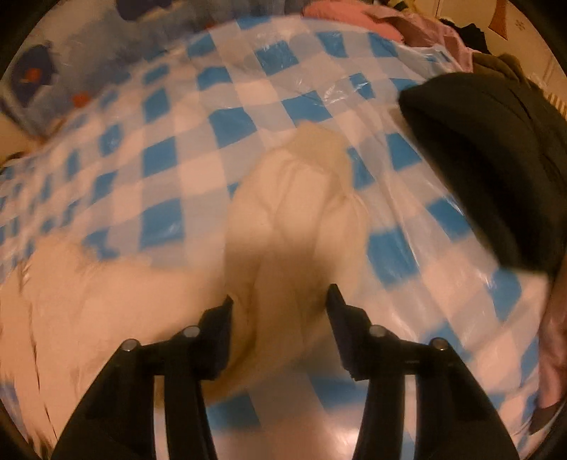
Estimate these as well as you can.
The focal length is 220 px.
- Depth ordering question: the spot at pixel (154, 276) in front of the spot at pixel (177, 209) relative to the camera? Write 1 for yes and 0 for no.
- 1
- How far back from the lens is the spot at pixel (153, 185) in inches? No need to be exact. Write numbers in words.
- nine inches
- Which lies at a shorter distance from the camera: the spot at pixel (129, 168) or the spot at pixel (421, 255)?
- the spot at pixel (421, 255)
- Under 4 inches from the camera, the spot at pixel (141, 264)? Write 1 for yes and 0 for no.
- 0
